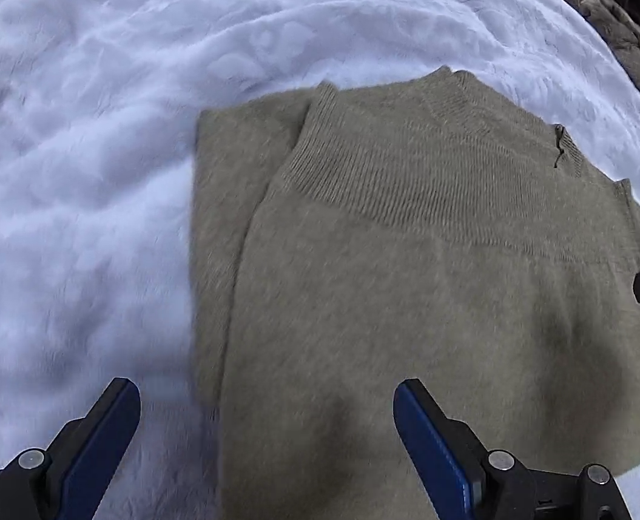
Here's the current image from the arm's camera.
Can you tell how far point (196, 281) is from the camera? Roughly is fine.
approximately 6 inches

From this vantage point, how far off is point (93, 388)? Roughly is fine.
approximately 6 inches

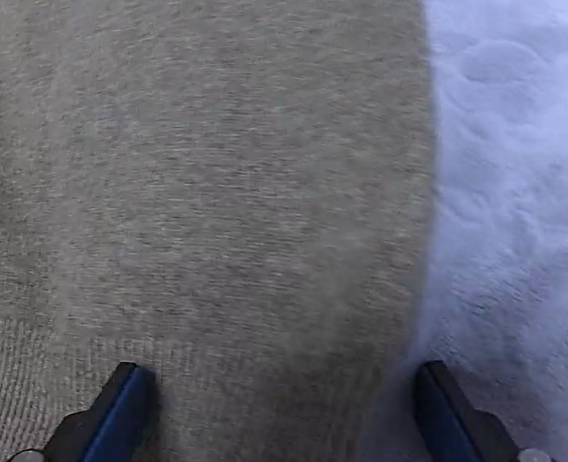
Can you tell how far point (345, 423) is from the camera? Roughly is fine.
approximately 4 inches

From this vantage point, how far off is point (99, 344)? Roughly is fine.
approximately 4 inches

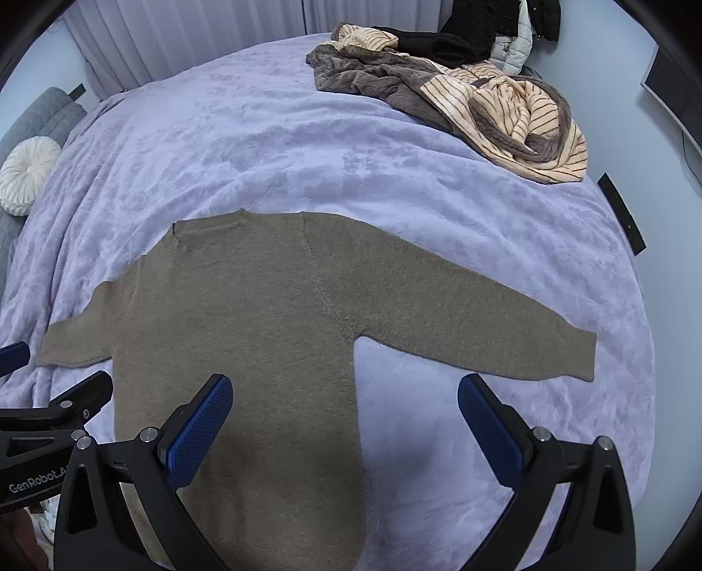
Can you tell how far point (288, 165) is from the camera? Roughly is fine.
approximately 16 inches

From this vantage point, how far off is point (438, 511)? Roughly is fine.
approximately 9 inches

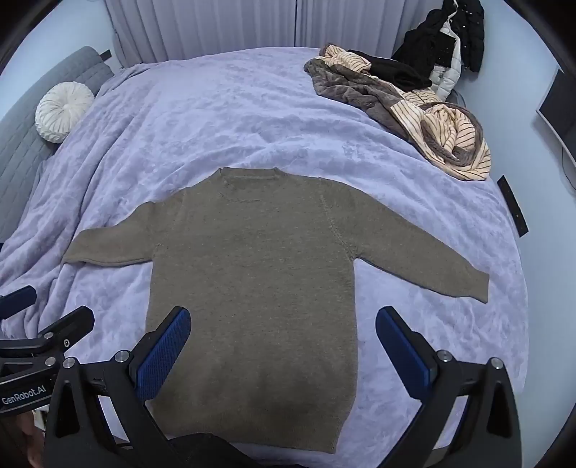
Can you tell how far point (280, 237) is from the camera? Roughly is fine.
approximately 17 inches

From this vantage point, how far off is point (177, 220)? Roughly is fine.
approximately 18 inches

